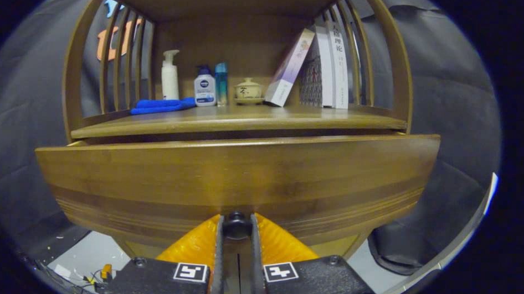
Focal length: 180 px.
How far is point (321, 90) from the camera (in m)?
0.370
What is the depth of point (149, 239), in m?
0.168
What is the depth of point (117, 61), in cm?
30.1
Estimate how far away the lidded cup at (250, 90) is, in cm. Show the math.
Physical size ≈ 7.5 cm
Edges: (234, 91), (262, 90)
Apparent size = √((262 − 234)² + (91 − 90)²) = 28 px
Distance from the camera = focal length × physical size ÷ apparent size = 180 × 7.5 ÷ 28 = 48.2 cm
